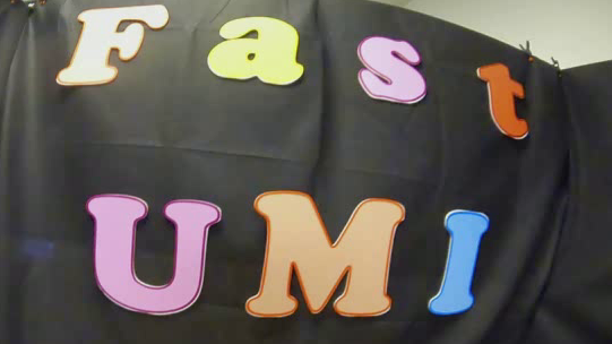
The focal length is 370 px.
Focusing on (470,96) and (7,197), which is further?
(470,96)

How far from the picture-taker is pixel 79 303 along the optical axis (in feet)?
2.039

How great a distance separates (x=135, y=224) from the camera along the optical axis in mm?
677

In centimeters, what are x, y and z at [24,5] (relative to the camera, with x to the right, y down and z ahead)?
(-78.3, -68.4, 78.1)

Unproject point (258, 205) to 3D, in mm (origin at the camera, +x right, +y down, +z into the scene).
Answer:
(-96, 76, 724)

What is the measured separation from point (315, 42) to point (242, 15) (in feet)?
0.643

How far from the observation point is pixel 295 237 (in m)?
0.730

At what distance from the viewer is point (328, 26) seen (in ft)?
2.867

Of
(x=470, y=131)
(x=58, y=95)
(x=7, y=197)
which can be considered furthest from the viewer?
(x=470, y=131)

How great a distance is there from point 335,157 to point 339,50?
316mm

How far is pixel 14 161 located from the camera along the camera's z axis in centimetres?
65.5

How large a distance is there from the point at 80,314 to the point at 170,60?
2.308ft

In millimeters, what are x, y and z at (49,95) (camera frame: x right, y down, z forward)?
(-594, -253, 711)

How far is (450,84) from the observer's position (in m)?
0.916

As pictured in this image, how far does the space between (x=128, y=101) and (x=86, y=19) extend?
1.149 feet

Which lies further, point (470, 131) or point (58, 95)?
point (470, 131)

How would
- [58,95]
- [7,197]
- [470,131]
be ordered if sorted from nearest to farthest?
1. [7,197]
2. [58,95]
3. [470,131]

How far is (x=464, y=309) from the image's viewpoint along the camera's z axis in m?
0.819

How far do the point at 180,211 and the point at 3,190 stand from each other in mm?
450

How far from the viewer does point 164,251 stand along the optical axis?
68.2 centimetres

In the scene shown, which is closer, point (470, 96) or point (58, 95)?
point (58, 95)

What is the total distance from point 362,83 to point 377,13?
0.951 feet

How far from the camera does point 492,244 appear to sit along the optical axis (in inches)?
33.83
